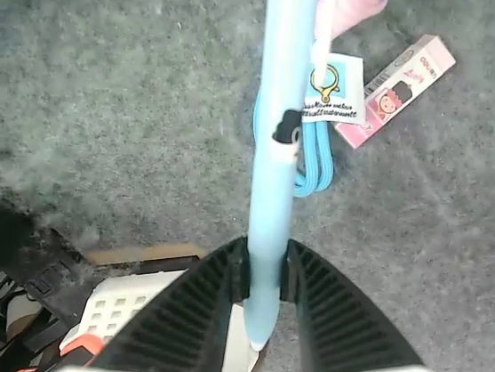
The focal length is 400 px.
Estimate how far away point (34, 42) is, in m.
0.180
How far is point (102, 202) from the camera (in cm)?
21.0
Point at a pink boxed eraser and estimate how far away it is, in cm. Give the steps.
Location: (425, 60)
Endpoints: (379, 74), (407, 105)
Size in pixels = sqrt((407 - 379)**2 + (105 - 74)**2) = 42 px
Actual size ~ 2.0 cm
Distance from the camera = focal length * actual size / size in pixels = 400 * 2.0 / 42 = 19.0 cm
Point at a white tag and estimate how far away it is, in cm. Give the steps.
Location: (336, 101)
Endpoints: (333, 121), (336, 53)
Size in pixels = sqrt((336 - 333)**2 + (121 - 53)**2) = 68 px
Actual size ~ 3.1 cm
Distance from the camera = focal length * actual size / size in pixels = 400 * 3.1 / 68 = 18.2 cm
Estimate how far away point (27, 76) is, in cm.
18.6
